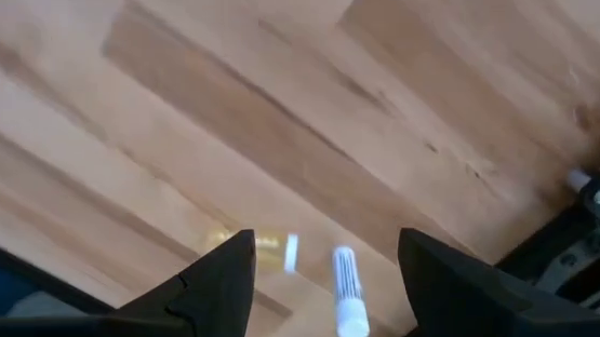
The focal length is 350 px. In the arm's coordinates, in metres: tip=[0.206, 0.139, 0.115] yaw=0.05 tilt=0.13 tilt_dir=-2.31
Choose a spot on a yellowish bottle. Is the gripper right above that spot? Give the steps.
Yellowish bottle: pixel (275, 243)
Going straight down, the gripper lands at: (335, 127)
Error right in the image: about -0.040 m
Error up in the image: about -0.089 m
Image right, in the arm's axes = (cos(yaw), sin(yaw)) = (cos(0.05), sin(0.05)) = (0.999, 0.050)
Image up, in the arm's axes = (-sin(yaw), cos(yaw)) = (-0.050, 0.999)
Move = error right * image right + error up * image up = -0.040 * (0.999, 0.050) + (-0.089) * (-0.050, 0.999) = (-0.036, -0.091) m
New position = tip + move = (0.206, 0.139) + (-0.036, -0.091) = (0.170, 0.048) m
Length of the move = sqrt((-0.036)^2 + (-0.091)^2) = 0.098 m
Lined up (within 0.02 m)? 0.098 >= 0.02, so no
